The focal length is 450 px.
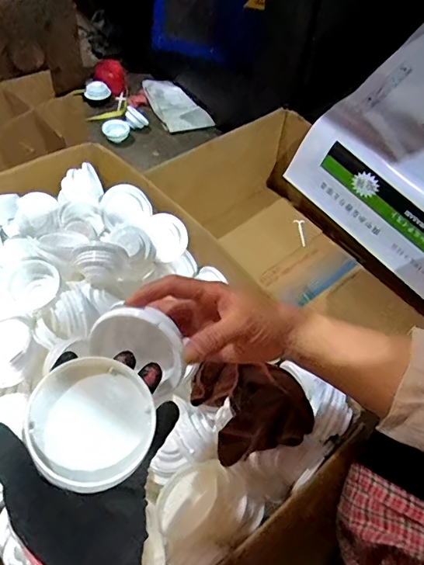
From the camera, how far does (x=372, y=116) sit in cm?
103.3

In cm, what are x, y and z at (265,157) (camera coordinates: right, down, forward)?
(14.0, -32.7, 117.7)

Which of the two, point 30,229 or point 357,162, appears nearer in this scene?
point 30,229

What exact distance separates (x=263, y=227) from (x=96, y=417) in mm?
994

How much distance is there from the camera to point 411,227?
3.191 ft

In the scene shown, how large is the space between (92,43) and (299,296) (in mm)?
1248

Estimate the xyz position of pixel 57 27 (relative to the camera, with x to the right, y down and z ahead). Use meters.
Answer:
(-0.454, -0.751, 1.318)

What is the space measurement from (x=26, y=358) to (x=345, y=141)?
2.738 feet

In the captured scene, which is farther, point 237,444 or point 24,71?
point 24,71

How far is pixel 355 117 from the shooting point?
1039 millimetres

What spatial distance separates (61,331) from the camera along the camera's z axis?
2.033 ft

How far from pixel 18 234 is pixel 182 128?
0.779 meters

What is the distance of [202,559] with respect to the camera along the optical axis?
0.483 meters

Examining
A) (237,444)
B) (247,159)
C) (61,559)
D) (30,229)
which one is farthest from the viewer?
(247,159)

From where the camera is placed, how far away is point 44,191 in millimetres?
799

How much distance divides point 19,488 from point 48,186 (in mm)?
629

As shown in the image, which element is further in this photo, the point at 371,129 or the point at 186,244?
the point at 371,129

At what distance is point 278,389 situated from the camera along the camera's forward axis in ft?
1.738

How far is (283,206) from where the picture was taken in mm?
1248

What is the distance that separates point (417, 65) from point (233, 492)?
3.254 ft

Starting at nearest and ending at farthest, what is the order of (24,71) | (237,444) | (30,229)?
(237,444) < (30,229) < (24,71)

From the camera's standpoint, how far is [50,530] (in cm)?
27.4

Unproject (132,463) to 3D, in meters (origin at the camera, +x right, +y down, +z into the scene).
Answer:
(-0.055, 0.125, 0.310)
